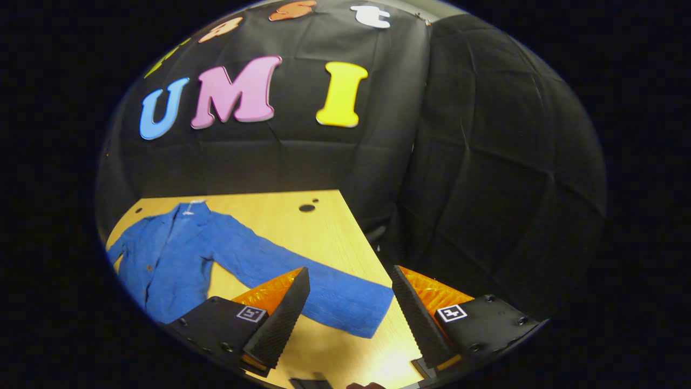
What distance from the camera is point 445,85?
1.435 feet

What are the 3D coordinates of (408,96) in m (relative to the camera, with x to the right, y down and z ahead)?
(0.246, -0.468, 0.552)

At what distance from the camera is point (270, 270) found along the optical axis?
288mm

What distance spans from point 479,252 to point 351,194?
57.3 cm

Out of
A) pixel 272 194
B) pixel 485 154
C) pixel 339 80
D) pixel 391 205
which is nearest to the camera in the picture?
pixel 485 154

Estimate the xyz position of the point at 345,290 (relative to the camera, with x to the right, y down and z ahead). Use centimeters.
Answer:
(-0.4, 18.6, 26.7)

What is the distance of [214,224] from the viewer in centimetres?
38.7

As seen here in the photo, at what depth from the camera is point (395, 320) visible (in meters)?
0.207

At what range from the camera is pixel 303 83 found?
1.481ft

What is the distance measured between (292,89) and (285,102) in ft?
0.194

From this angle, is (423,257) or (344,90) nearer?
(344,90)

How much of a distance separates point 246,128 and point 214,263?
19.59 inches

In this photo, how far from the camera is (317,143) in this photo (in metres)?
0.595

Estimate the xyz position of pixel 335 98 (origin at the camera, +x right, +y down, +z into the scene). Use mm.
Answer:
(-42, -401, 512)

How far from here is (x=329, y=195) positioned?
26.72 inches

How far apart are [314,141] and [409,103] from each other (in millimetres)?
428

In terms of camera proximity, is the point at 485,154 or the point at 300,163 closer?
the point at 485,154

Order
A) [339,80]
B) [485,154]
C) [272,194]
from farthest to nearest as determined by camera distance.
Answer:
[272,194], [339,80], [485,154]

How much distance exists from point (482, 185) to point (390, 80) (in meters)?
0.538

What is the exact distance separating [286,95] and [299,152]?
0.245 metres

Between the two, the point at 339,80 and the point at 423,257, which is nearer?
the point at 339,80

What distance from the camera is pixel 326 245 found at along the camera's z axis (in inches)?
15.80

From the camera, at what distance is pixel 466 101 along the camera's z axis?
38.3cm
